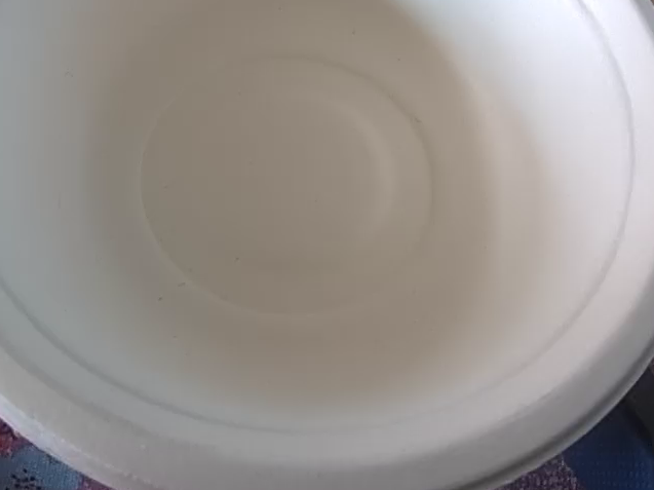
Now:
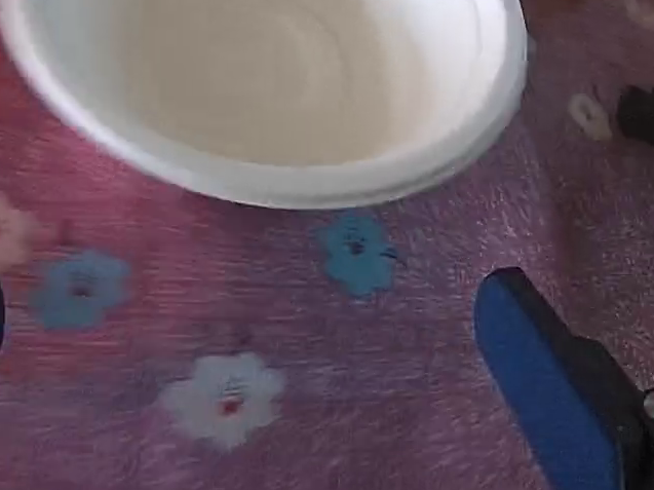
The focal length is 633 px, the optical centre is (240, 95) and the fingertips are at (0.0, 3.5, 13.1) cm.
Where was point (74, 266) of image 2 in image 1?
[12, 466]
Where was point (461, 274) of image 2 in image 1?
[570, 483]
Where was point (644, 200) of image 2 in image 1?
out of view
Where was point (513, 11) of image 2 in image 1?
out of view
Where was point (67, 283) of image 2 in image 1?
[3, 488]
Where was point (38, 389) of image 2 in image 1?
out of view
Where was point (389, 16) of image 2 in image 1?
[496, 94]
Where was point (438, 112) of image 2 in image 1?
[572, 266]
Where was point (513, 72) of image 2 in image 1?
out of view
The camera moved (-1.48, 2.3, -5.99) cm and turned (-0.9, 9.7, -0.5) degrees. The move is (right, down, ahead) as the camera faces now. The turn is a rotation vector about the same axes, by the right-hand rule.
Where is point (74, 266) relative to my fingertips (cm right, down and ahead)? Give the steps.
Match in image 1: (12, 466)
Lens distortion: too large to triangulate
Estimated depth: about 14.5 cm
Right of the camera: about -4.0 cm
Down from the camera: about 4.1 cm
Offset = (right, down, depth) - fingertips = (-4.0, 4.1, 14.5) - (0.0, 3.5, 13.1) = (-4.0, 0.6, 1.4) cm
Would closing now pinch that exact spot? maybe
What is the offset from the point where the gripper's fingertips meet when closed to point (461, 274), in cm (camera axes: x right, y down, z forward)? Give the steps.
Match in image 1: (570, 483)
Lens distortion: too large to triangulate
Estimated depth: about 15.7 cm
Right of the camera: about 5.9 cm
Down from the camera: about 4.8 cm
Offset = (right, down, depth) - fingertips = (5.9, 4.8, 15.7) - (0.0, 3.5, 13.1) = (5.9, 1.3, 2.6) cm
Would closing now pinch that exact spot? no
